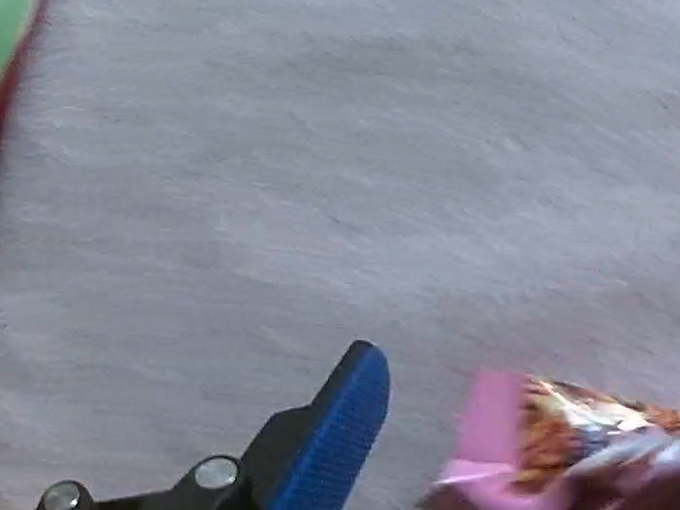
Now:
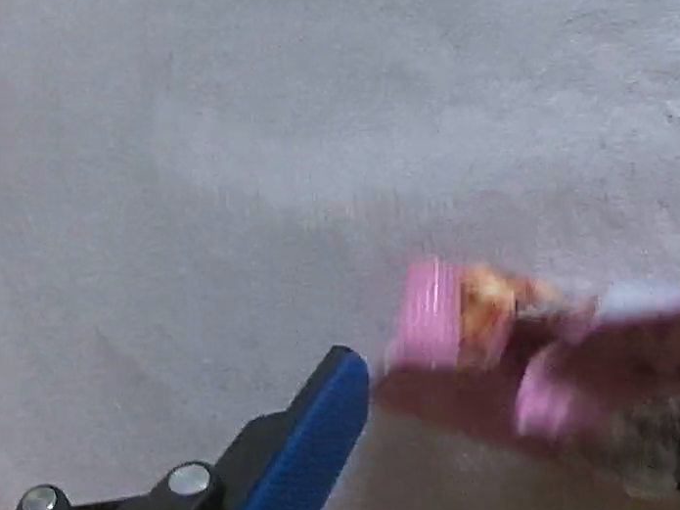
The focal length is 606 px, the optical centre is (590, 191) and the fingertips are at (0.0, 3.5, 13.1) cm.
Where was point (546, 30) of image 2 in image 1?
[618, 120]
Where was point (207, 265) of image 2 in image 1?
[267, 356]
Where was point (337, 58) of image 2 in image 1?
[403, 147]
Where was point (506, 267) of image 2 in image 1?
[572, 370]
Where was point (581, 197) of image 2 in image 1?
[650, 297]
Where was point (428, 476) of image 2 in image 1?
out of view
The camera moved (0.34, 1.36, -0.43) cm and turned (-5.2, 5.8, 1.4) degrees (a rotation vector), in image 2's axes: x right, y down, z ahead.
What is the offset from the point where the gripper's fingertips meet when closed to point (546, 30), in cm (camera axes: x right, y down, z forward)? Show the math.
Same point in image 1: (618, 120)
Lens distortion: too large to triangulate
Estimated depth ≈ 20.2 cm
Right of the camera = (x - centre x) * depth / focal length = (546 - 590) * 20.2 / 606 = -1.5 cm
Down from the camera = (y - centre y) * depth / focal length = (30 - 191) * 20.2 / 606 = -5.4 cm
From the fingertips = (right, down, depth) - fingertips = (-1.5, -5.4, 20.2) - (0.0, 3.5, 13.1) = (-1.5, -8.9, 7.1) cm
Is that point where the fingertips would close? no
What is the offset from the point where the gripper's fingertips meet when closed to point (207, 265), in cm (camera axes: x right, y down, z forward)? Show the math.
Same point in image 1: (267, 356)
Lens distortion: too large to triangulate
Estimated depth ≈ 13.9 cm
Right of the camera ≈ -10.4 cm
Down from the camera ≈ 2.0 cm
From the fingertips = (right, down, depth) - fingertips = (-10.4, 2.0, 13.9) - (0.0, 3.5, 13.1) = (-10.4, -1.5, 0.8) cm
Is that point where the fingertips would close? no
